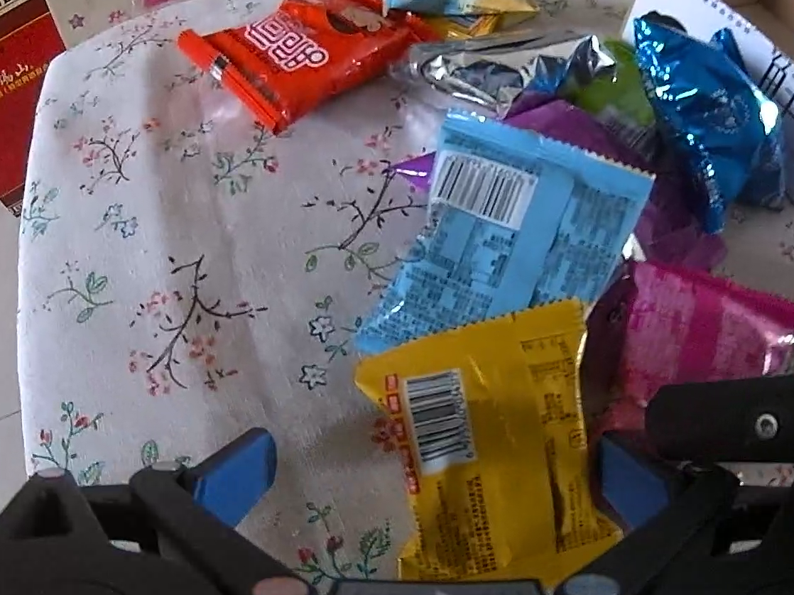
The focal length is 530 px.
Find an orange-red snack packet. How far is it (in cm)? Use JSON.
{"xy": [329, 37], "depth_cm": 21.3}
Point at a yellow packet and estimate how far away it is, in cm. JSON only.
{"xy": [483, 402], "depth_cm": 13.7}
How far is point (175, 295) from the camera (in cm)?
17.6
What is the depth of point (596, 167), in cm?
15.6
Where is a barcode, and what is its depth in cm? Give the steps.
Location: (436, 402)
Endpoints: (430, 375), (448, 466)
Size in the image = √((448 - 430)² + (466 - 375)²) = 93 px
Actual size ≈ 2.5 cm
Depth = focal length · actual size / size in the image = 530 · 2.5 / 93 = 14.2 cm
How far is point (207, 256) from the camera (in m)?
0.19
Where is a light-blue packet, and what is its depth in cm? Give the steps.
Location: (531, 219)
Endpoints: (424, 230), (594, 301)
Size in the image = √((594 - 424)² + (301 - 230)²) = 184 px
Actual size ≈ 5.5 cm
Depth = focal length · actual size / size in the image = 530 · 5.5 / 184 = 15.8 cm
